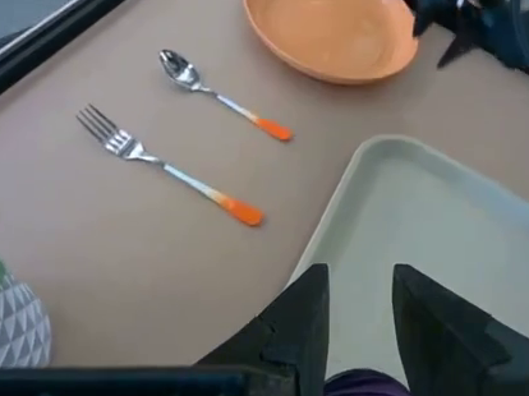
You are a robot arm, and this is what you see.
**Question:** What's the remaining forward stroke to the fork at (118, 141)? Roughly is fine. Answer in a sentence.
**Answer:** Along the gripper's pointing direction, the fork lies ahead of the fingertips by 34 centimeters.

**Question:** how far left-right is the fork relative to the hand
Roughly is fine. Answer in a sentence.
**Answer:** For the fingers to line up with the fork, the hand should shift 23 centimeters left.

